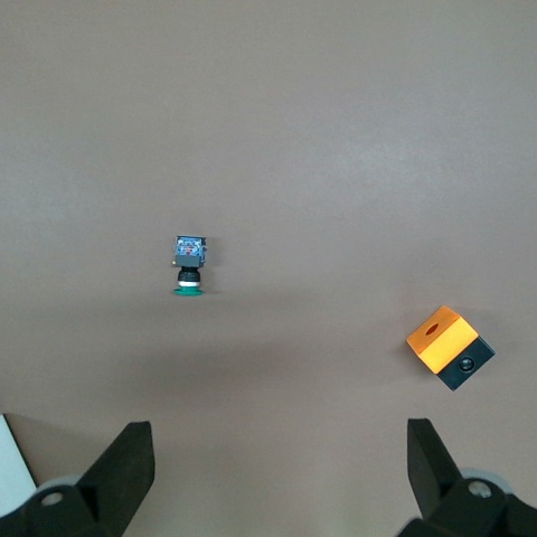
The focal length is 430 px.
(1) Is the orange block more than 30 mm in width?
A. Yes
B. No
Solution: A. Yes
